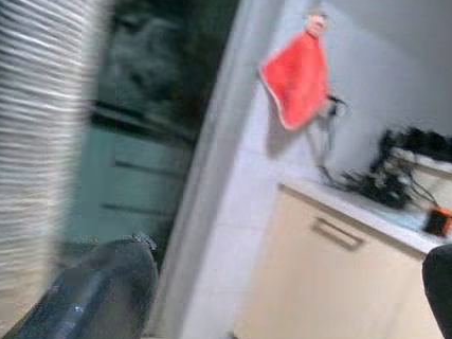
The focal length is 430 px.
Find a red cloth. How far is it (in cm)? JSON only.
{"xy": [294, 74], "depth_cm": 115.8}
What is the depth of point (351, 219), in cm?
118.3
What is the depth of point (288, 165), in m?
1.319
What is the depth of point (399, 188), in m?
1.389
